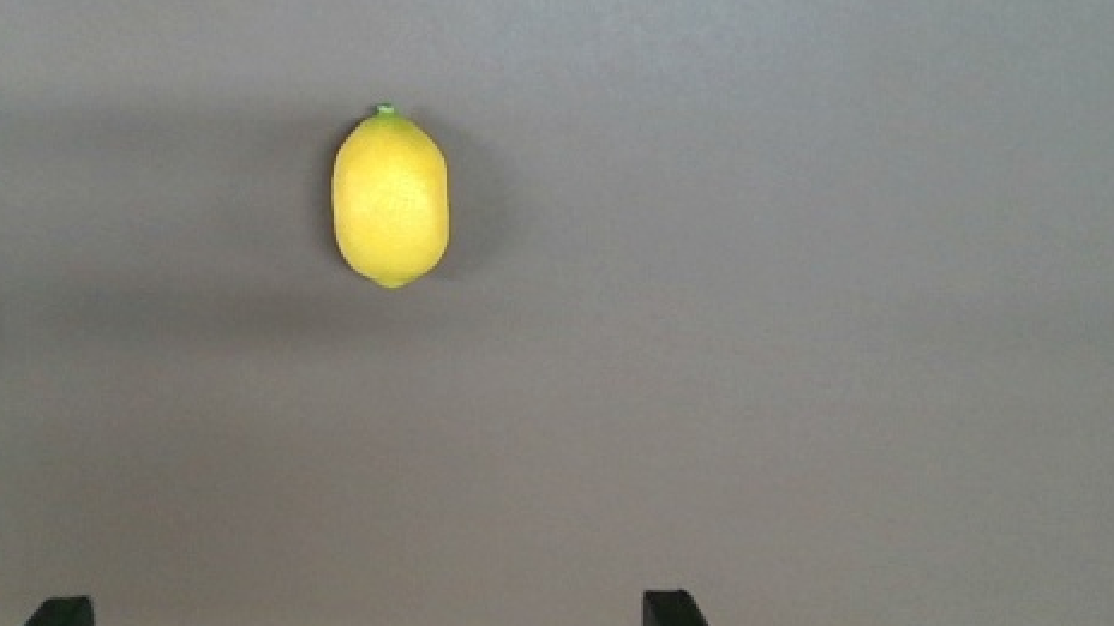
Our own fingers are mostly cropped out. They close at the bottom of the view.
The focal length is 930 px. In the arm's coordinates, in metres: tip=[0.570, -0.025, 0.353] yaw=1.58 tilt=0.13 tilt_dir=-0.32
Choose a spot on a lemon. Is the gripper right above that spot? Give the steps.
Lemon: at (387, 173)
Where the gripper would land: (430, 241)
Gap right in the image ≈ -0.021 m
Gap up in the image ≈ 0.034 m
Image right, in the arm's axes = (cos(yaw), sin(yaw)) = (cos(1.58), sin(1.58)) = (-0.009, 1.000)
Image up, in the arm's axes = (-sin(yaw), cos(yaw)) = (-1.000, -0.009)
Move = gap right × image right + gap up × image up = -0.021 × (-0.009, 1.000) + 0.034 × (-1.000, -0.009) = (-0.034, -0.021) m
New position = tip + move = (0.570, -0.025) + (-0.034, -0.021) = (0.536, -0.046) m
Distance to move = √((-0.034)² + (-0.021)²) = 0.040 m
Lined up (within 0.02 m)? 0.040 ≥ 0.02, so no
